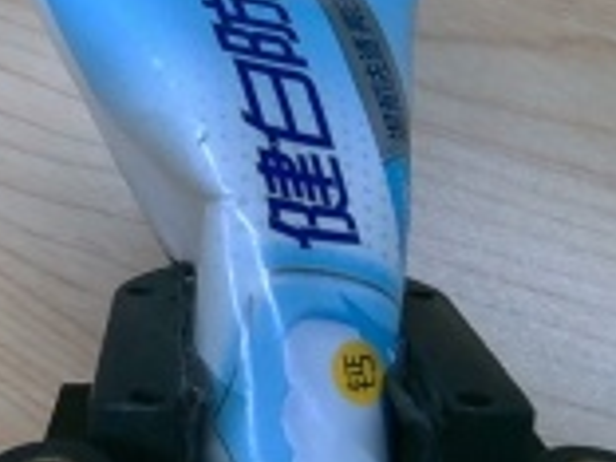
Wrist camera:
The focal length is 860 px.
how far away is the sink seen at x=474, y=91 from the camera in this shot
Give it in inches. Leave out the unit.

not in frame

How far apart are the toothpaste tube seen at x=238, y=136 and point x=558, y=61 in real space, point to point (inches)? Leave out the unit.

3.1

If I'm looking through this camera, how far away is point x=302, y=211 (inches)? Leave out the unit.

3.4

